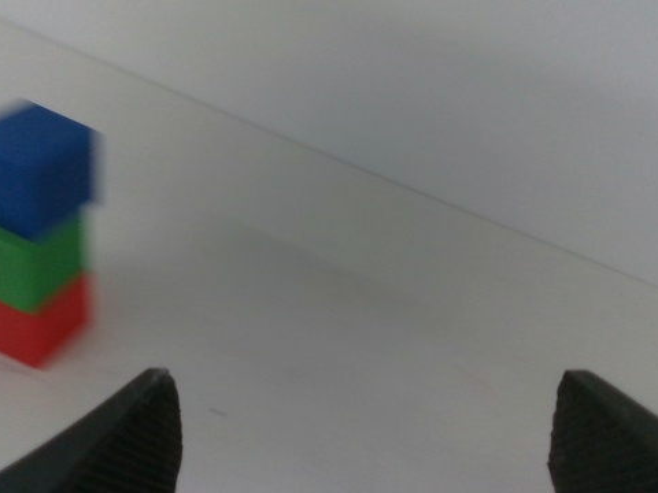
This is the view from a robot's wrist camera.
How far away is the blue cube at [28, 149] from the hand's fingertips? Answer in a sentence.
Right now, the blue cube at [28, 149] is 280 millimetres from the gripper tips.
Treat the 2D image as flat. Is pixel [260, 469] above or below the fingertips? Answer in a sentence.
In the 2D image, pixel [260, 469] is below the fingertips.
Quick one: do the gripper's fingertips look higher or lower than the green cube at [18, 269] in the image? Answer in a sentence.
The gripper's fingertips are lower in the image.
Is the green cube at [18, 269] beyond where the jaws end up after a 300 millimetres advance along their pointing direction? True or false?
False.
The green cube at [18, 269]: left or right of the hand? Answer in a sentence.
The green cube at [18, 269] lies to the gripper's left.
